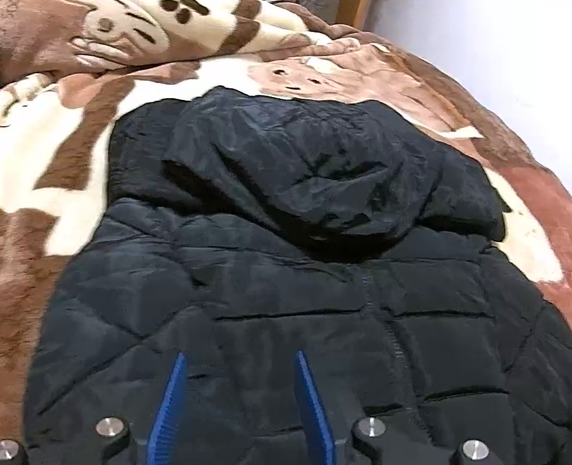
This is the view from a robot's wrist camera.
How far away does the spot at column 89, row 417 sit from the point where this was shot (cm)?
14.0 centimetres
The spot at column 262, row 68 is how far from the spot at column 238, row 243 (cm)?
59.3 centimetres
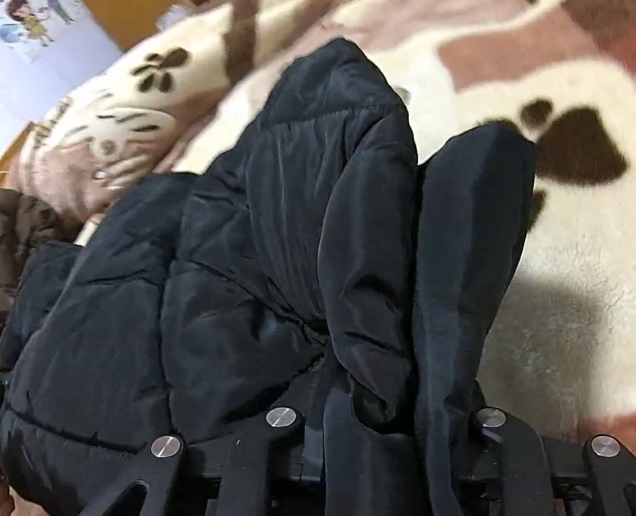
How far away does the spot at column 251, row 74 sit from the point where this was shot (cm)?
68.3 centimetres
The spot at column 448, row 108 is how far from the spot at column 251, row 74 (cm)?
51.2 centimetres
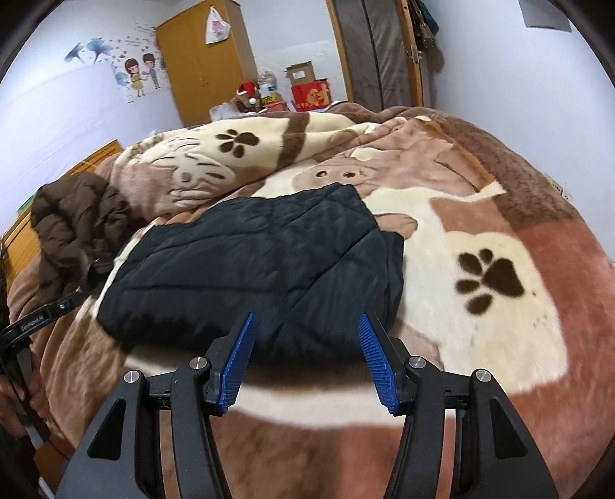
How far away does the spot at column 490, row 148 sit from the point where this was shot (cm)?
47.6 centimetres
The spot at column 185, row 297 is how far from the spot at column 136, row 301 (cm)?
11.2 centimetres
